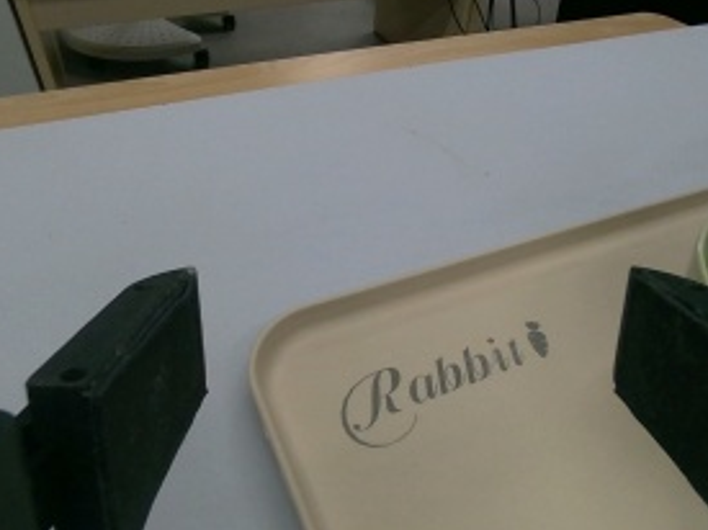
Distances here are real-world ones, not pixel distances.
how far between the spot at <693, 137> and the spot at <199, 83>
384 millimetres
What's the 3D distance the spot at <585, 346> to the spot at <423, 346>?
73 millimetres
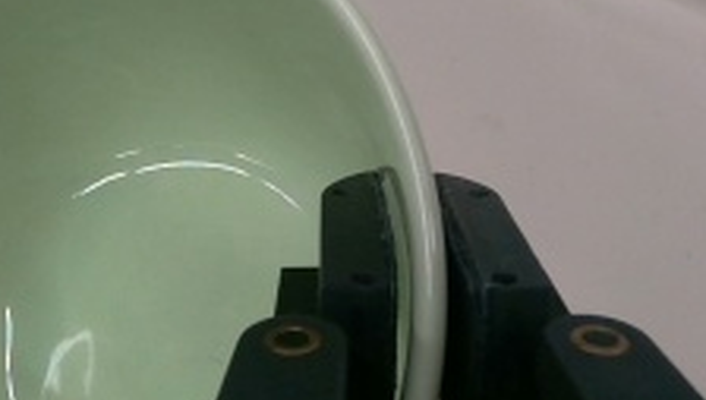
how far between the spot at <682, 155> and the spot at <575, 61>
27 millimetres
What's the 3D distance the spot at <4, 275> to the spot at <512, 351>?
102 millimetres
